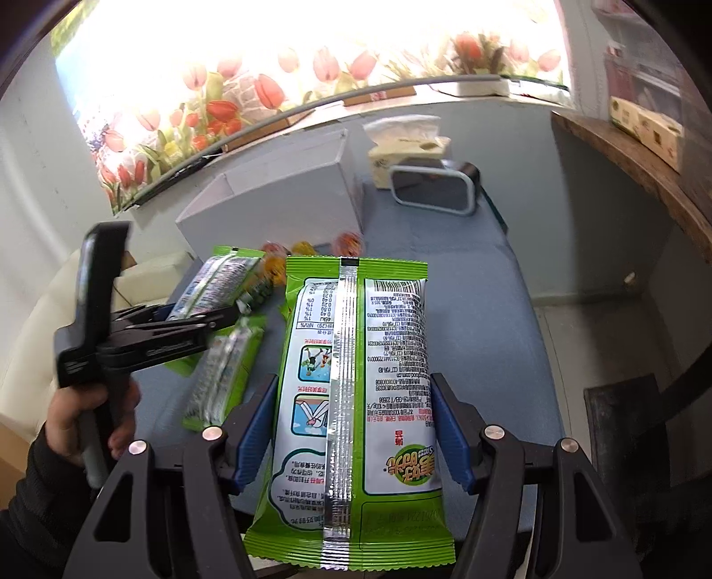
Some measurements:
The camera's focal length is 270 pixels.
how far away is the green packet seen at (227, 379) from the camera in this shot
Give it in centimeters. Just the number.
25.9
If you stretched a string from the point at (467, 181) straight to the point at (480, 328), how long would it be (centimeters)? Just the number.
20.3
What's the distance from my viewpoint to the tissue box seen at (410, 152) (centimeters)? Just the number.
38.6
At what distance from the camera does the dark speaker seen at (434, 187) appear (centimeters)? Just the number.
35.4
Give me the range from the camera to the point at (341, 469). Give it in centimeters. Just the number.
8.2
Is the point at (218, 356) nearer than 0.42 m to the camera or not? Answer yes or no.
Yes.
